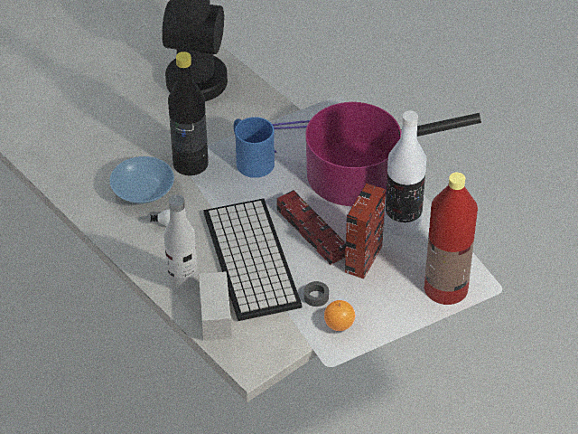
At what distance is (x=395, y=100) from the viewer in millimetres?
4786

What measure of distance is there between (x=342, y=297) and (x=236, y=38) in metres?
1.939

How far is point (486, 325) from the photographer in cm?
419.6

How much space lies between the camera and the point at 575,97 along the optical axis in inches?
188.70

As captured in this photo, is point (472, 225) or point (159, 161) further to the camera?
point (159, 161)

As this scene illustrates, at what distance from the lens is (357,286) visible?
3219mm

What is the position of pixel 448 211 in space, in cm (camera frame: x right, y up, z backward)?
(29.8, 1.1, -301.0)

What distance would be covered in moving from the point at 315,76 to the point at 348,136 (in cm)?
139.8

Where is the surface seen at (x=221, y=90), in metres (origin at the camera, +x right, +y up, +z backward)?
(-0.150, 0.281, -3.601)

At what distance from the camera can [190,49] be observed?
3.501 metres

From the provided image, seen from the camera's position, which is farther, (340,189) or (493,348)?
(493,348)

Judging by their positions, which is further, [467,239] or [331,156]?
[331,156]

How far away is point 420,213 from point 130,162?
0.629 m

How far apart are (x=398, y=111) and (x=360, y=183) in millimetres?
1467

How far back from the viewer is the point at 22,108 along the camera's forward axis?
358.2 cm

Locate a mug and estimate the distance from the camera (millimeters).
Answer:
(255, 146), 3362 millimeters

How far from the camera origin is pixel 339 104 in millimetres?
3417

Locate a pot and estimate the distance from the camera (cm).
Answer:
(358, 147), 348.4 cm

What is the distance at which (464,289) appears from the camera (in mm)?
3174
